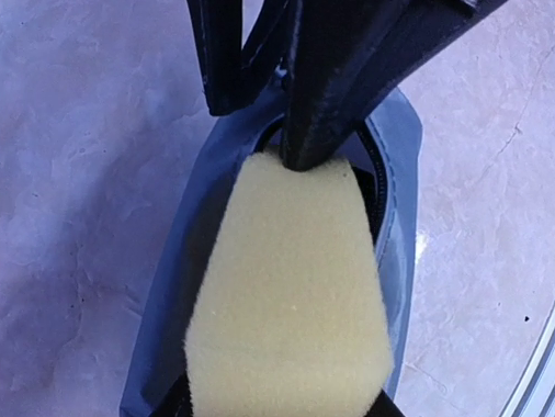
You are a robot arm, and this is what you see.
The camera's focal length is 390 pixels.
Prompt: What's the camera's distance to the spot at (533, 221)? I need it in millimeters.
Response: around 236mm

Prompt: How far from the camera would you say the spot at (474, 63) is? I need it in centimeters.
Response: around 25.1cm

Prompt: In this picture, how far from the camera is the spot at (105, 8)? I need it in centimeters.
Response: around 21.0cm

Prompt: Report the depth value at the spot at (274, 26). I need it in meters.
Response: around 0.109m

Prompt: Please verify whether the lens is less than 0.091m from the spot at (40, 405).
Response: nope

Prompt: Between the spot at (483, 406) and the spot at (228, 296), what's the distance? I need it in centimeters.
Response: around 23.5cm

